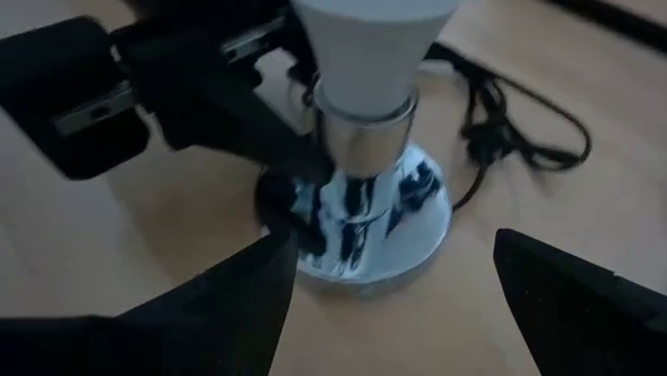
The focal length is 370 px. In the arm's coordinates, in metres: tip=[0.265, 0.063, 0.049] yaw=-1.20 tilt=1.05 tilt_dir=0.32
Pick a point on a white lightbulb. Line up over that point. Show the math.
White lightbulb: at (375, 11)
Going straight down, the gripper lands at: (375, 315)
Error right in the image ≈ -0.011 m
Error up in the image ≈ 0.029 m
Image right, in the arm's axes = (cos(yaw), sin(yaw)) = (cos(-1.20), sin(-1.20)) = (0.362, -0.932)
Image up, in the arm's axes = (-sin(yaw), cos(yaw)) = (0.932, 0.362)
Move = error right × image right + error up × image up = -0.011 × (0.362, -0.932) + 0.029 × (0.932, 0.362) = (0.023, 0.021) m
New position = tip + move = (0.265, 0.063) + (0.023, 0.021) = (0.288, 0.084) m
Distance to move = √(0.023² + 0.021²) = 0.031 m
Lined up before the move (within 0.02 m)? 0.031 ≥ 0.02, so no
